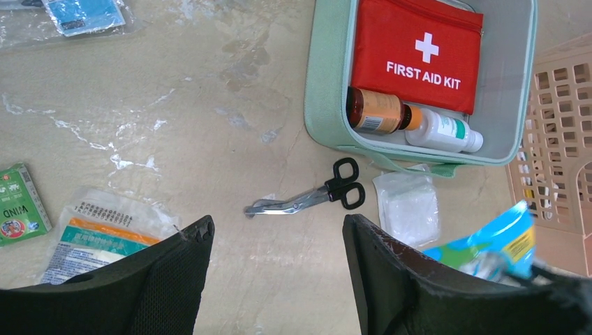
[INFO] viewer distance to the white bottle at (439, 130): 0.344 m
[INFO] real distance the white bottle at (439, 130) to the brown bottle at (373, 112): 0.093 m
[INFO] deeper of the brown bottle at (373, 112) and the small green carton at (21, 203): The brown bottle
